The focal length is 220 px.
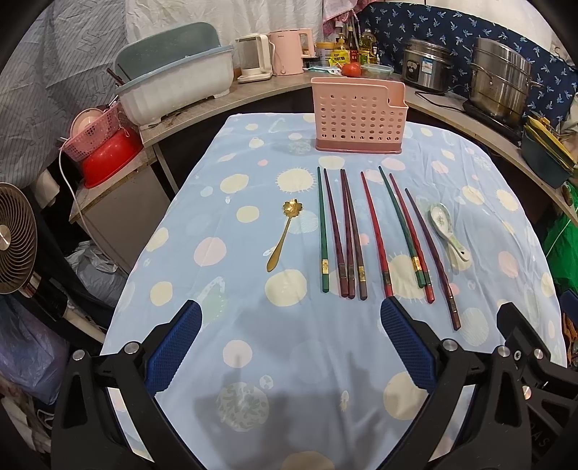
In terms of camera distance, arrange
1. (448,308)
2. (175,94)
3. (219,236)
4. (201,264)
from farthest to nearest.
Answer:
1. (175,94)
2. (219,236)
3. (201,264)
4. (448,308)

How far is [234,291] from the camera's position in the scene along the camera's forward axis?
0.242 m

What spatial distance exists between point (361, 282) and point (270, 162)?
283mm

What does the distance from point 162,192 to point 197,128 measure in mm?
240

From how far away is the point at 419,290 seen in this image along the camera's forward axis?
0.731ft

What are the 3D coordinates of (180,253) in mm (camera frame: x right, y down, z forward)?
(-151, 26, 283)

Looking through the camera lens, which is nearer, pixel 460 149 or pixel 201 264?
pixel 201 264

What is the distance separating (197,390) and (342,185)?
1.130ft

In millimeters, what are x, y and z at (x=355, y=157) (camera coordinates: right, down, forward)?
(129, -149, 401)

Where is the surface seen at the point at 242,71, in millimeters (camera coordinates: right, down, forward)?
(-202, -711, 762)

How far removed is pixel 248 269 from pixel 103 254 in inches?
28.22

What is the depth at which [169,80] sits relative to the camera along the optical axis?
46.9cm

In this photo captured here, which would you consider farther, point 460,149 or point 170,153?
point 170,153

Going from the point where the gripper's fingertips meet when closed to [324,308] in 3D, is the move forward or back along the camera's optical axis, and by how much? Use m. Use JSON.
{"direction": "forward", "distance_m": 0.092}

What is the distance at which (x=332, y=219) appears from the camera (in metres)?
0.303

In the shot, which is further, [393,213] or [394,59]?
[394,59]

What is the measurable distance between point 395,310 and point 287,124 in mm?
520

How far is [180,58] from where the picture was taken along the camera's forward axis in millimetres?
581

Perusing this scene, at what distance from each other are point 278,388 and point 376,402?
94 millimetres

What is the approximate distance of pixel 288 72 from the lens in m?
0.794

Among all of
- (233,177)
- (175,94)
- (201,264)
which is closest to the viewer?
(201,264)

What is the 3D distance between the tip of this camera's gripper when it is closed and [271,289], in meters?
0.117

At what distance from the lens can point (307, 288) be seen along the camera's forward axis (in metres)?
0.240

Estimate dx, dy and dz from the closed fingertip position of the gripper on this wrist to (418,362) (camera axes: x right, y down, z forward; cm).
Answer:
(5.0, 1.5, -6.5)

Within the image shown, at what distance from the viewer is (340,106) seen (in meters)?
0.351

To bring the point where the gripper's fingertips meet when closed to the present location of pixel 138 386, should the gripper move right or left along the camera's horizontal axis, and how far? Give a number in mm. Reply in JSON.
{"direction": "left", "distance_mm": 46}

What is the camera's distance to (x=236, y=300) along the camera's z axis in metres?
0.234
